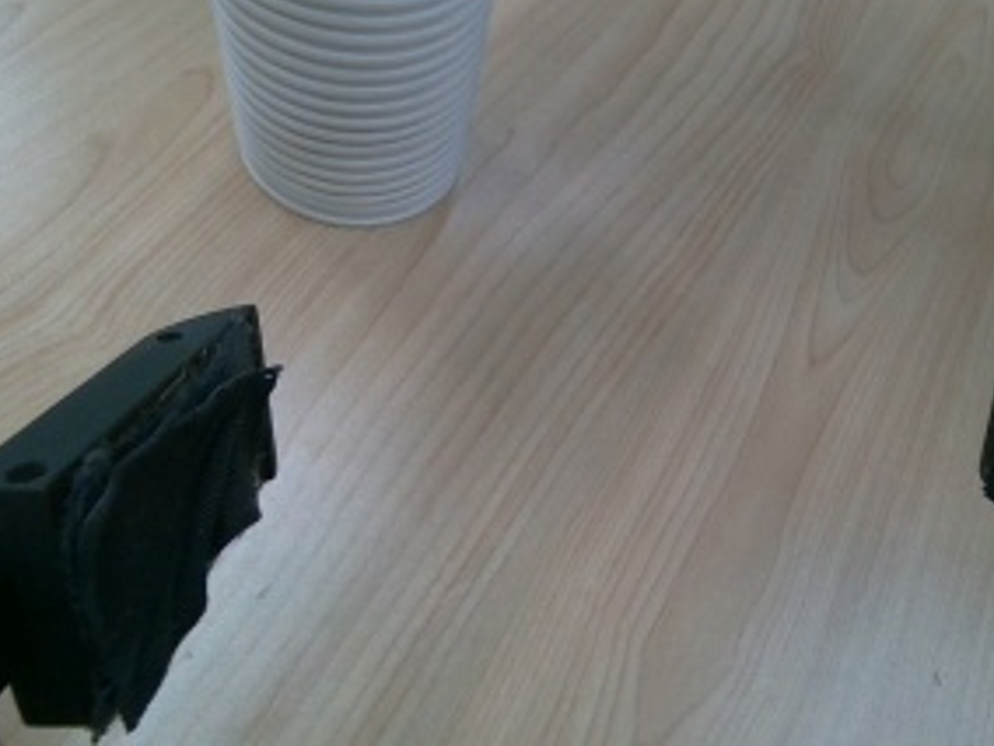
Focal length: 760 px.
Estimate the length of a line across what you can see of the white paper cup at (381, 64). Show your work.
Real size ≈ 6.6 cm
Endpoints: (225, 64), (481, 64)
Apparent size = 481 - 225 = 256 px
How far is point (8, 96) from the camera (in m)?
0.233
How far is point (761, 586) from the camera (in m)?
0.205
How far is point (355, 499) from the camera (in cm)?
19.4
